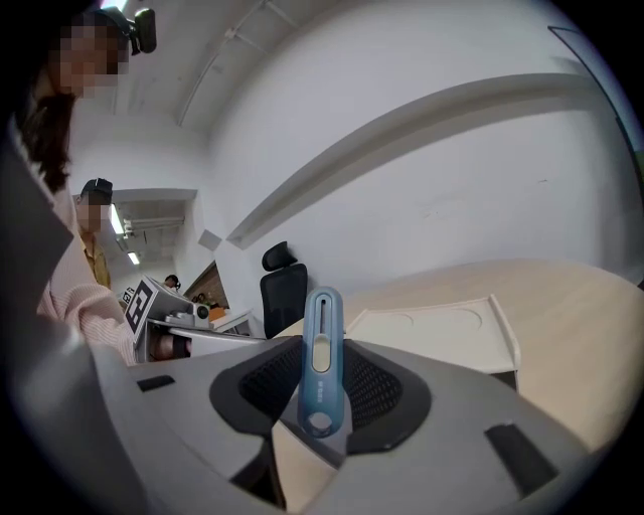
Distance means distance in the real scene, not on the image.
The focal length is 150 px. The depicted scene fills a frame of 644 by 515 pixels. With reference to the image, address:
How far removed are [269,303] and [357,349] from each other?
110.3cm

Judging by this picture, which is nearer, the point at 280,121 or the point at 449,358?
the point at 449,358

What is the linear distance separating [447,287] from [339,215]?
0.651 m

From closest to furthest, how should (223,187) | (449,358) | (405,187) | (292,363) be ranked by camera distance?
(292,363)
(449,358)
(405,187)
(223,187)

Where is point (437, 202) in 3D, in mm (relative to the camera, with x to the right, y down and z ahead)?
(540, -268, 605)

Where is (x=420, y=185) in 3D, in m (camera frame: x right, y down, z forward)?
(0.467, -0.356, 0.627)

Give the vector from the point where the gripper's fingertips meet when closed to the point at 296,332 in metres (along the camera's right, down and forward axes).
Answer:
(-0.093, 0.215, 0.411)

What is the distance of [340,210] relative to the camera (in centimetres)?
86.3

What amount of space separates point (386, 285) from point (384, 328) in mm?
534

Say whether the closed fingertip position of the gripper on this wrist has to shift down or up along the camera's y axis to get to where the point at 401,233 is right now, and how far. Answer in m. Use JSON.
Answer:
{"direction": "up", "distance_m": 0.180}

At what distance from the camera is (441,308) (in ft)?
0.735

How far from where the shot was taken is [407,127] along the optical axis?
574 millimetres

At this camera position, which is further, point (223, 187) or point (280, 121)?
point (223, 187)

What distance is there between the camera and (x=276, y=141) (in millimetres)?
833

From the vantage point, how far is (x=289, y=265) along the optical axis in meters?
1.080

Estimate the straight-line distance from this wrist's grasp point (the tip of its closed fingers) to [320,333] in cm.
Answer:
0.5

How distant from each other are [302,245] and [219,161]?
1.349 metres

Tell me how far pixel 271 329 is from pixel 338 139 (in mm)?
1236

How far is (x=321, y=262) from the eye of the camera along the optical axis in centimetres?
99.7

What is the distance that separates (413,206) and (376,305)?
510 mm

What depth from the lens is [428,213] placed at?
63.9 cm

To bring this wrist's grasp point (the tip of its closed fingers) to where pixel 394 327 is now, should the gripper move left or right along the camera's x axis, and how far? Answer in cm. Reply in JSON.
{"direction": "right", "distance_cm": 13.2}

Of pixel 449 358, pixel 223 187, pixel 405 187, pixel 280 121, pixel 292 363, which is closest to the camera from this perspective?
pixel 292 363

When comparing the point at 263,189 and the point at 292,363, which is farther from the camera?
the point at 263,189

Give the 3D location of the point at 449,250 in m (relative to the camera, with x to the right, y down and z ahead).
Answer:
(0.608, -0.038, 0.617)

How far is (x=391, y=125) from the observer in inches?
22.26

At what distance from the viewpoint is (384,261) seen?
0.793m
